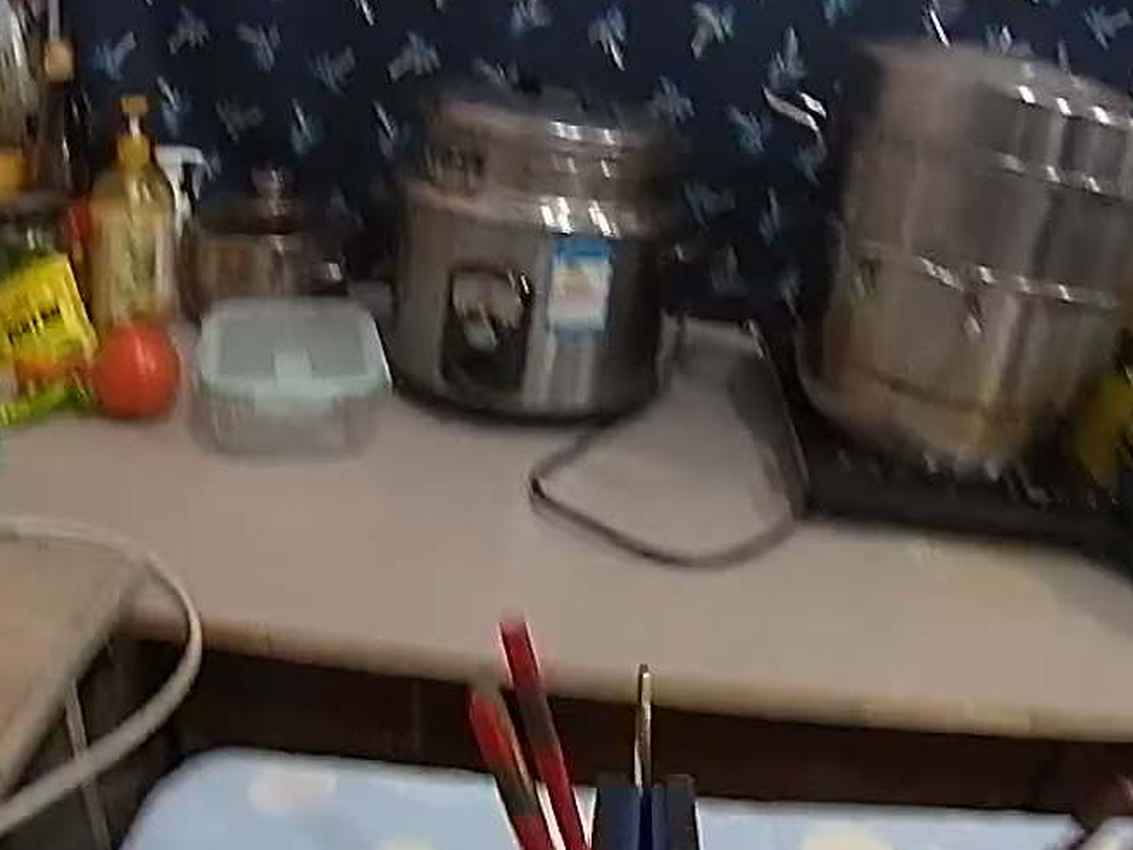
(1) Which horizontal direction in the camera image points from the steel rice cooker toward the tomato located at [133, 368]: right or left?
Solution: left
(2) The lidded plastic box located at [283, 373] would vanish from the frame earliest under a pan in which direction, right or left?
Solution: right
